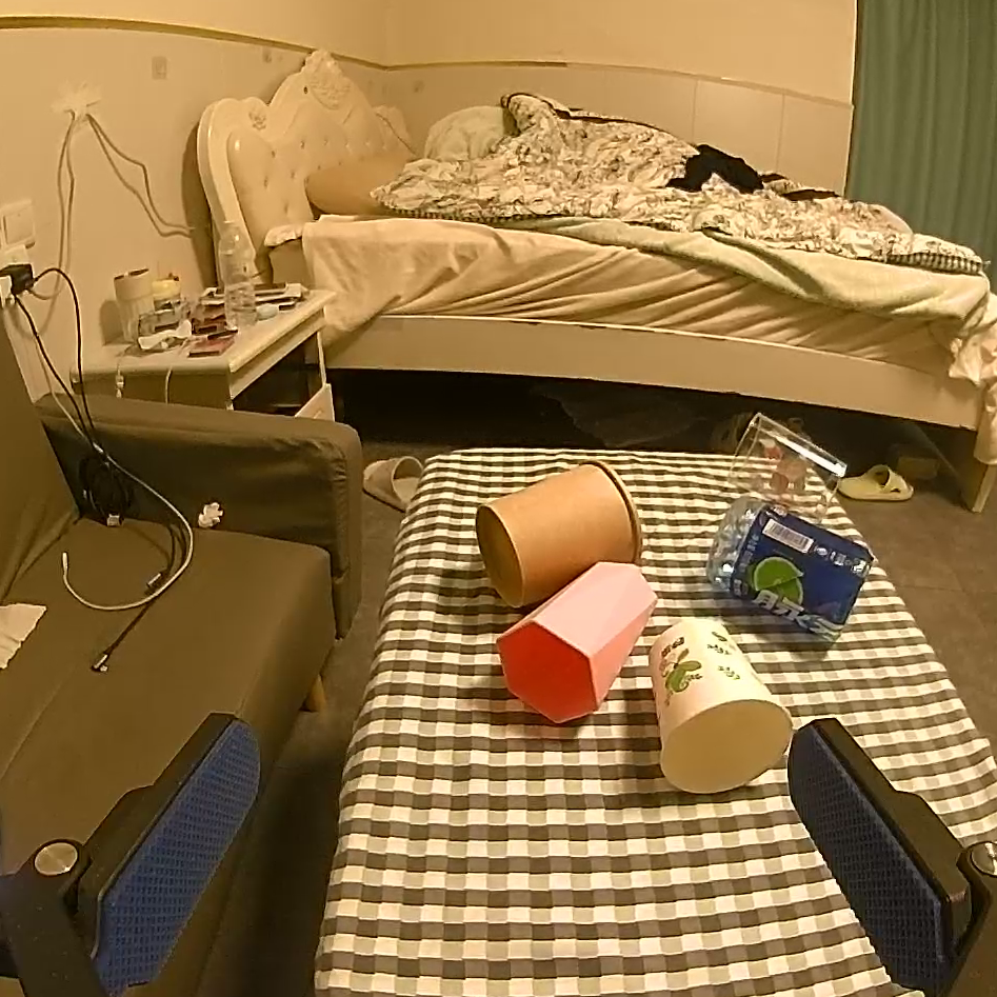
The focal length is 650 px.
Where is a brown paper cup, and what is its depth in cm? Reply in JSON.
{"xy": [555, 534], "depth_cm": 41.1}
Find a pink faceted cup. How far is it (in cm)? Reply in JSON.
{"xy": [576, 641], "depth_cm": 33.8}
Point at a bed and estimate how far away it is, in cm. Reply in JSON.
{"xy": [650, 281], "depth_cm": 137.0}
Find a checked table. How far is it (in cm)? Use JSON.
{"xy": [597, 923], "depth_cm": 26.4}
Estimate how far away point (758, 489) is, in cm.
57.9
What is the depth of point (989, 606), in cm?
121.4
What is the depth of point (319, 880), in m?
0.720
